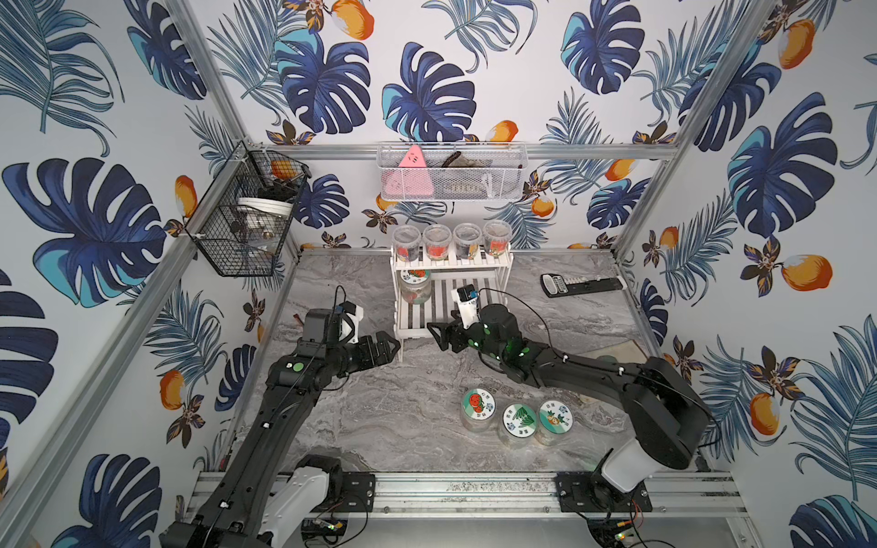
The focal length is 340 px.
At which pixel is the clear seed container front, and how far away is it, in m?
(437, 239), 0.795 m
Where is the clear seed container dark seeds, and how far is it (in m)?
(468, 236), 0.801 m
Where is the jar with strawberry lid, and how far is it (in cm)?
(478, 405), 80.4 cm
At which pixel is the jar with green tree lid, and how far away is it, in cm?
(517, 429), 77.2 cm
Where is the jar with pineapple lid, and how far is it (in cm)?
(556, 418), 78.5 cm
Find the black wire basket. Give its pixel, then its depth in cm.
(238, 229), 94.4 cm
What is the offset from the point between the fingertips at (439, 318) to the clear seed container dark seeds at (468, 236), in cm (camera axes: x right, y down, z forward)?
6.8, -19.7, -4.1
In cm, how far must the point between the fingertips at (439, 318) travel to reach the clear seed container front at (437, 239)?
19.6
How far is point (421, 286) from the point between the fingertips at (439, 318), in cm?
10.1
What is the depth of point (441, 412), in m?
0.880
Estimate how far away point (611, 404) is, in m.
0.522
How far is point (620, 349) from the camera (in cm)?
98.5
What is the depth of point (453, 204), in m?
1.135
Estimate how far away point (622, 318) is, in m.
1.068
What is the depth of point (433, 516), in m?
0.738
